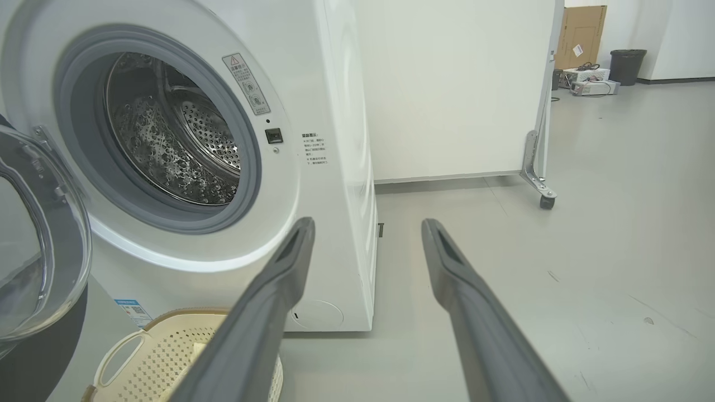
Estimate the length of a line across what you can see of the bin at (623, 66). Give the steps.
Actual size ≈ 23.2 cm
Edges: (610, 66), (640, 67)
Size in pixels = sqrt((640 - 610)^2 + (67 - 66)^2) = 30 px
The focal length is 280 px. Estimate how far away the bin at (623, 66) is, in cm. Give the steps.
Depth = focal length * actual size / size in pixels = 280 * 23.2 / 30 = 216.5 cm
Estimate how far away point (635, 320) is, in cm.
53.3
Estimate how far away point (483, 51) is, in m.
0.811
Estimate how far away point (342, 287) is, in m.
0.492
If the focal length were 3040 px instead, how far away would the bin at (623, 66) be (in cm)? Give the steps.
Depth = focal length * actual size / size in pixels = 3040 * 23.2 / 30 = 2350.9 cm
